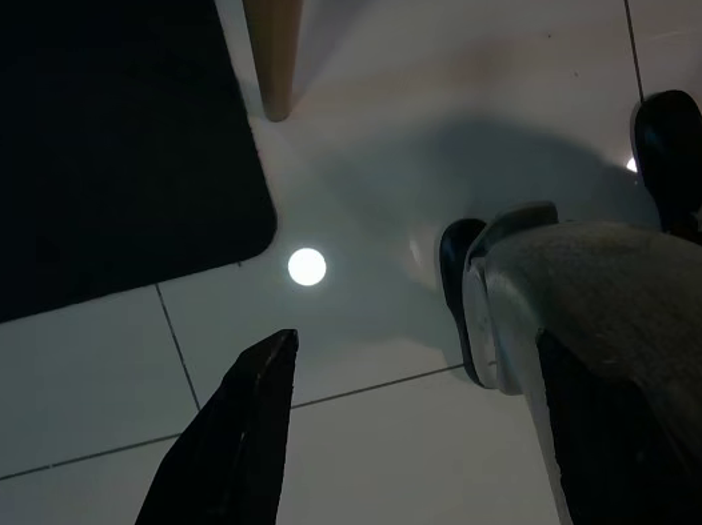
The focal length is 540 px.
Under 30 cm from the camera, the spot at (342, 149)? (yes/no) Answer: No.
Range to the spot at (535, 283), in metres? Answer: I'd estimate 0.159 m.
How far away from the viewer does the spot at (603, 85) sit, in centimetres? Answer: Around 56.3 cm.
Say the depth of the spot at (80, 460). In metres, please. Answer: It's roughly 0.620 m from the lens.
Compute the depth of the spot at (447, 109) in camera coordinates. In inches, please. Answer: 22.1 in from the camera.
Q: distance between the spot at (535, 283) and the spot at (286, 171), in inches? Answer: It comes to 17.4 in.
